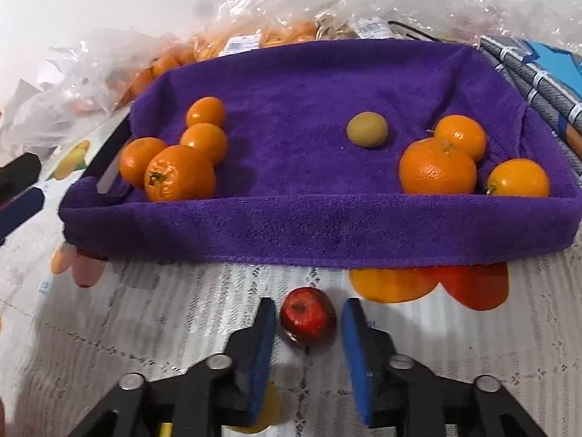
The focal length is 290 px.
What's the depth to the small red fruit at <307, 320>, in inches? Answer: 4.3 inches
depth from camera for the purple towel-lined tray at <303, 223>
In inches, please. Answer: 4.8 inches
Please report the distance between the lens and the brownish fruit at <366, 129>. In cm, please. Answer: 16.6 centimetres
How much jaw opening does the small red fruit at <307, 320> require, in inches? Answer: 0.9 inches
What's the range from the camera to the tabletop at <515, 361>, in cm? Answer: 9.6 centimetres
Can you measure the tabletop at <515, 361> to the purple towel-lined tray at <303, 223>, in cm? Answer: 11.6 centimetres
